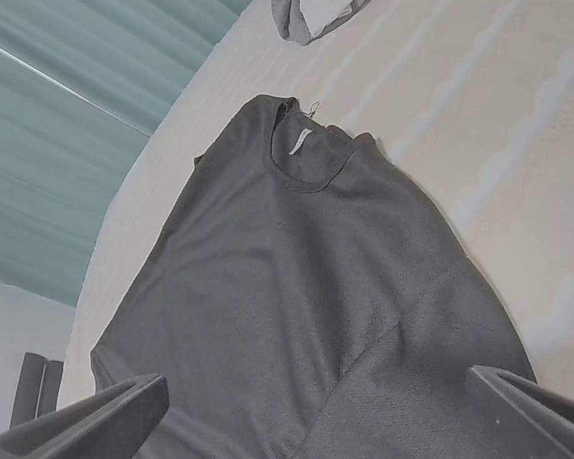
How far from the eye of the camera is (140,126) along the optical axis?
1655mm

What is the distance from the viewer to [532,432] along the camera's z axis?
0.178ft

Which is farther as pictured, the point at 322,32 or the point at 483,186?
the point at 322,32

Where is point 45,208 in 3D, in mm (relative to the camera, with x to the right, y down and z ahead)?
(-1548, -121, 1806)

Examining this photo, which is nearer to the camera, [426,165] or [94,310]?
[426,165]

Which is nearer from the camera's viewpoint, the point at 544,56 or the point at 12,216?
the point at 544,56

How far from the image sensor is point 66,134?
1575 millimetres

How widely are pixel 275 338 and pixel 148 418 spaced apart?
161 millimetres

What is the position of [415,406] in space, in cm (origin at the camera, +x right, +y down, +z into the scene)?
(6.2, 8.7, 14.0)

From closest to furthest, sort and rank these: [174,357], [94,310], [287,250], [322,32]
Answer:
[287,250] < [174,357] < [322,32] < [94,310]

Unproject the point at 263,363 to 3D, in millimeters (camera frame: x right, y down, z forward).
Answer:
(-19, 101, 237)

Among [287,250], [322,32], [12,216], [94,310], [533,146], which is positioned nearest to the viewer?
[533,146]

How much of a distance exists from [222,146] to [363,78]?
0.23m

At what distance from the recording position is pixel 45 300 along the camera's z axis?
2200 millimetres

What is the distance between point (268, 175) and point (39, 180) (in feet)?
6.63

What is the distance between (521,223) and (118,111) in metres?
1.87

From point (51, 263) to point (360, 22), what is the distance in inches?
100.11

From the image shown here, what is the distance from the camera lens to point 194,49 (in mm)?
1466

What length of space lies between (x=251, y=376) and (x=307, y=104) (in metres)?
0.29

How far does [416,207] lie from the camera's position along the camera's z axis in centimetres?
18.8

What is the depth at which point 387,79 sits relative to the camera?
26.8 centimetres

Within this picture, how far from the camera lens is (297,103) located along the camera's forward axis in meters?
0.38

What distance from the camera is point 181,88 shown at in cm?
157.8
